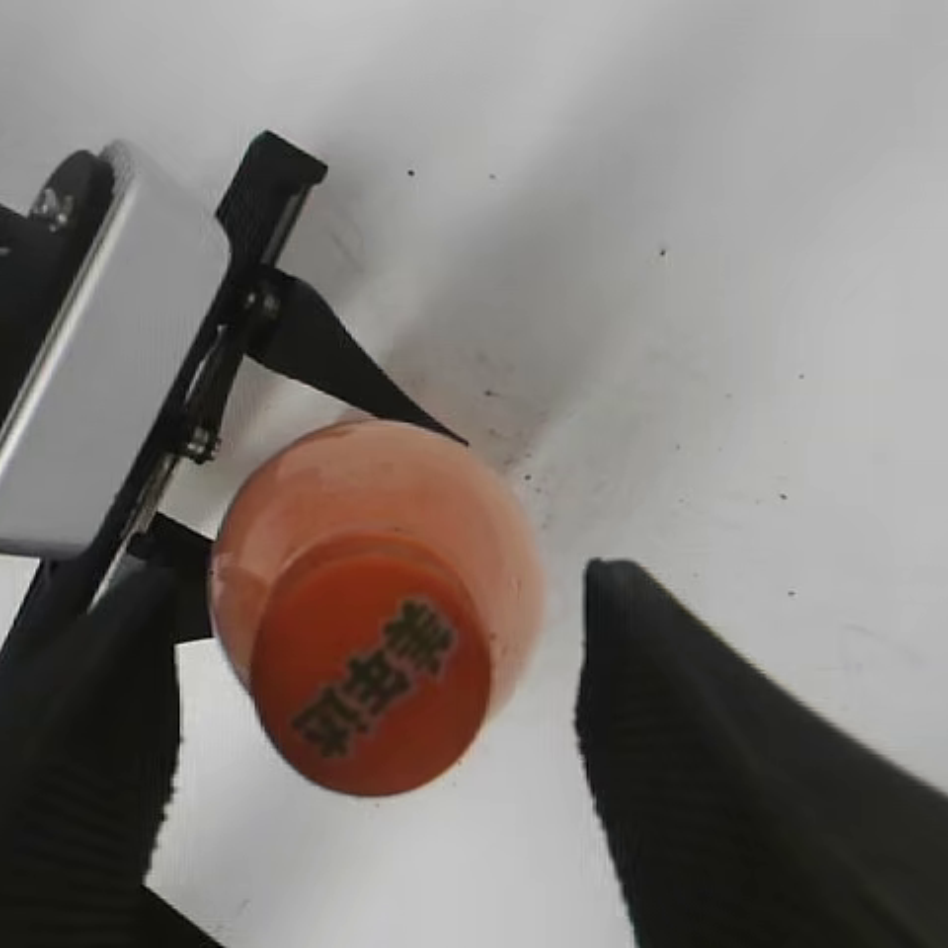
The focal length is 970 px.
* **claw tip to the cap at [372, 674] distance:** 0.3 inches
